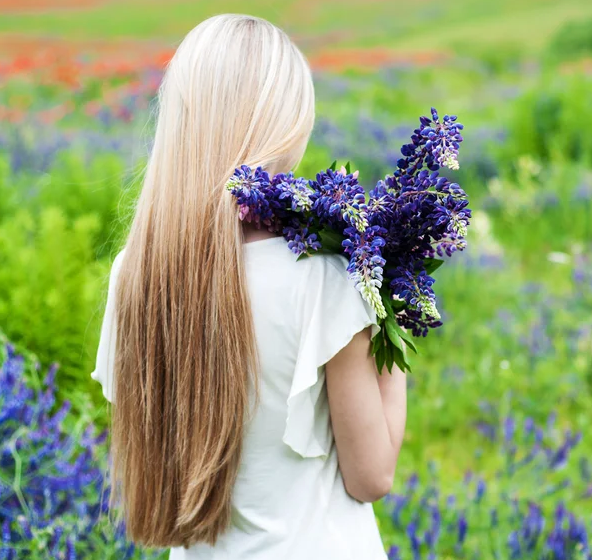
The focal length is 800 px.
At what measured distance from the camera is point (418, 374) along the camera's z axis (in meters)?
4.05

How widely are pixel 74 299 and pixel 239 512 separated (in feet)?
5.96

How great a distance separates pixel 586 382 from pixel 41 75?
7.73m

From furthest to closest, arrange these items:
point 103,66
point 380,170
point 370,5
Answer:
point 370,5
point 103,66
point 380,170

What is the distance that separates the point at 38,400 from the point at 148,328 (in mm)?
1120

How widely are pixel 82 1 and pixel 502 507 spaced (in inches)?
558

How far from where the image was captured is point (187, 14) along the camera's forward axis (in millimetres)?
14954

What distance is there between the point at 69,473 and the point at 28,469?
0.45 ft

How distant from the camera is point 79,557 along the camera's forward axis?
2.38 m

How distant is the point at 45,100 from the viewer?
30.4 feet

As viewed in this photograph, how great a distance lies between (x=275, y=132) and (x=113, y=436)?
782 millimetres

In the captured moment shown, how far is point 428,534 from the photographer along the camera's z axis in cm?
261

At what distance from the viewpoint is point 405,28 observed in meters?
16.7

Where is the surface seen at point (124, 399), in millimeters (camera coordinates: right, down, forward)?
(-369, 257, 1720)

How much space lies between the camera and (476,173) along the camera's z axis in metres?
7.02

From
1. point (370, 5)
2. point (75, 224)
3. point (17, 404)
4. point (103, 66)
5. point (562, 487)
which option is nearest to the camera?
point (17, 404)

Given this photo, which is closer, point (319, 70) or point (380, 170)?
point (380, 170)

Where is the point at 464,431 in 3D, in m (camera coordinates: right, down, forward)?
(0.79, 0.71, 3.76)

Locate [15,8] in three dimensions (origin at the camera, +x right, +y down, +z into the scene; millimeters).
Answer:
(-4780, -4626, 13614)

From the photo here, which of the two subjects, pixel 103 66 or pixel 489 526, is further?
pixel 103 66

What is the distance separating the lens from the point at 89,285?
314 centimetres

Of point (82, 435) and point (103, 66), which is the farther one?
point (103, 66)

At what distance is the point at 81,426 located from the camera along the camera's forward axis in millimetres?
2628
